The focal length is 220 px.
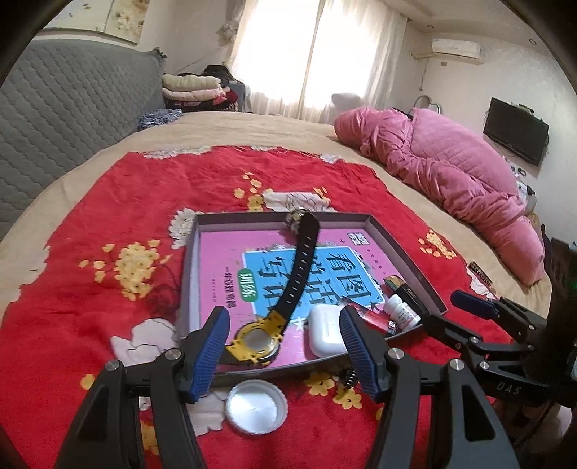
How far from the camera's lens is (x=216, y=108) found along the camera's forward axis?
1.501m

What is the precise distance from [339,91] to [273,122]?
1870mm

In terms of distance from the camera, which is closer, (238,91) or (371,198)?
(371,198)

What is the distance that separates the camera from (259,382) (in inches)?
6.58

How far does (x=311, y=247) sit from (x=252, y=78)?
2.905 meters

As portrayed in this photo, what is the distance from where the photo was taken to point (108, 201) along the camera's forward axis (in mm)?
334

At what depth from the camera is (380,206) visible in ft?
1.664

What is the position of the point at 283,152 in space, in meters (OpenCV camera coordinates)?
(-0.009, -0.339, 0.694)

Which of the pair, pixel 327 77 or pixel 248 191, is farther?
pixel 327 77

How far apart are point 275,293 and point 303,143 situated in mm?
848

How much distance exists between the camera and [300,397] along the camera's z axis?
174 millimetres

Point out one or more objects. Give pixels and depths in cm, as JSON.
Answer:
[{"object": "yellow watch", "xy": [257, 341], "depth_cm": 18.8}, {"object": "red cloth", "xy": [119, 224], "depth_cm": 29.0}, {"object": "white jar lid", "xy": [257, 408], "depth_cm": 15.5}, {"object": "white earbud case", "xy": [325, 330], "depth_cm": 20.2}, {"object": "pink quilt", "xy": [444, 162], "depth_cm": 66.1}, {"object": "grey tray", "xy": [400, 257], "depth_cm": 32.2}]

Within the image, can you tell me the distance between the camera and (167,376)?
0.061 m

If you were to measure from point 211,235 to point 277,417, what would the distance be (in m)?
0.255

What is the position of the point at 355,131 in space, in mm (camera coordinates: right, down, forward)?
(353, -610, 962)

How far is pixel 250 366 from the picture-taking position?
17.3 cm

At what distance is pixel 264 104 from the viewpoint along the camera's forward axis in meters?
2.338

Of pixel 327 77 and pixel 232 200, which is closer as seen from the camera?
pixel 232 200
